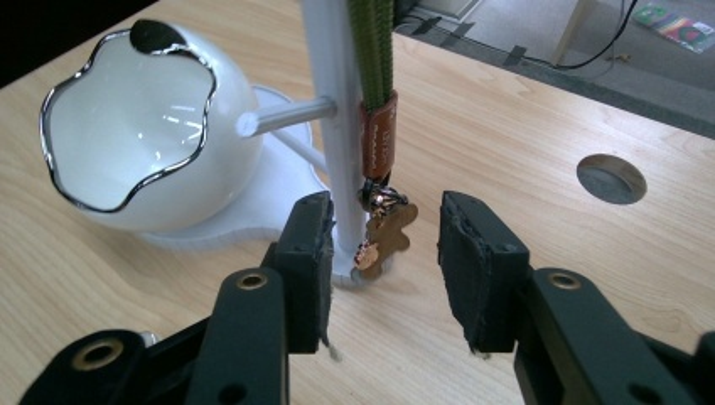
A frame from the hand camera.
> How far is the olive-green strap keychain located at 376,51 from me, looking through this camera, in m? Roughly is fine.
0.10
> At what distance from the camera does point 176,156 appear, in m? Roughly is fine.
0.28
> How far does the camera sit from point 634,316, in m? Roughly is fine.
0.22
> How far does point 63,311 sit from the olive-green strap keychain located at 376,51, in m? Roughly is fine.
0.27
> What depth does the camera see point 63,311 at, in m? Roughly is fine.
0.24
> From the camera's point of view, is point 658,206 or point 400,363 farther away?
point 658,206
